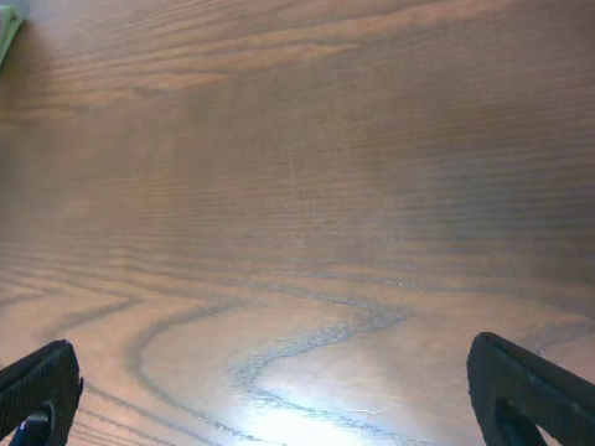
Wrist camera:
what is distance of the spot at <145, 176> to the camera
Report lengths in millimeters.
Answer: Estimated at 327 millimeters.
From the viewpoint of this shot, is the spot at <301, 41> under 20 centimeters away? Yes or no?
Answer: No
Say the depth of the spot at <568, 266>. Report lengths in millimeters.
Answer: It's 205 millimeters away.
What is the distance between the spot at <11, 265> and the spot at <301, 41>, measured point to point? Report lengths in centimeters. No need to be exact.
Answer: Close to 34 centimeters.
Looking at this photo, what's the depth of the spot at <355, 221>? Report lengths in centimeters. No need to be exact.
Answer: 25 centimeters, roughly.
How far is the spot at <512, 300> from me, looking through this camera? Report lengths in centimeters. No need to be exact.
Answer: Estimated at 21 centimeters.
